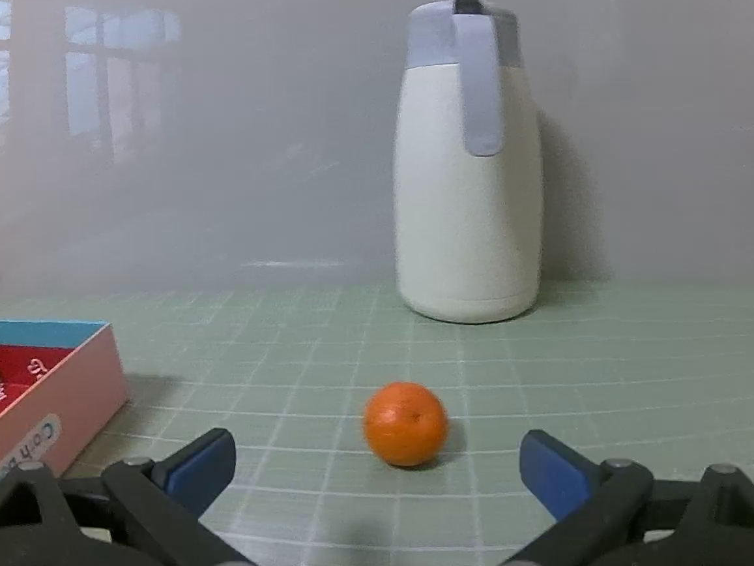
**Estimate the camera's range to the green gridded mat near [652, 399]. (Unit: inches) Roughly is fine.**
11 inches.

**Is the round orange tangerine's width under 0.9 inches? (yes/no)**
No.

